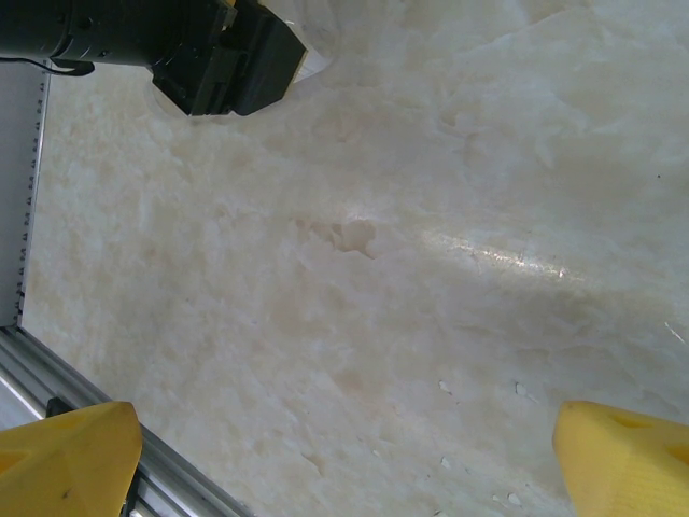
Query: Is the point at (115, 133) at a shallower depth than the point at (311, 492)?
(a) Yes (b) No
Result: b
Query: Compute the depth of the point at (181, 327) in camera coordinates.
(a) 44 cm (b) 86 cm
Result: a
Query: Tell which is farther away: the point at (139, 139) or the point at (610, 39).
(a) the point at (610, 39) (b) the point at (139, 139)
Result: b
Query: What's farther from the viewpoint: the point at (19, 396) or the point at (480, 218)?
(a) the point at (480, 218) (b) the point at (19, 396)
Result: b
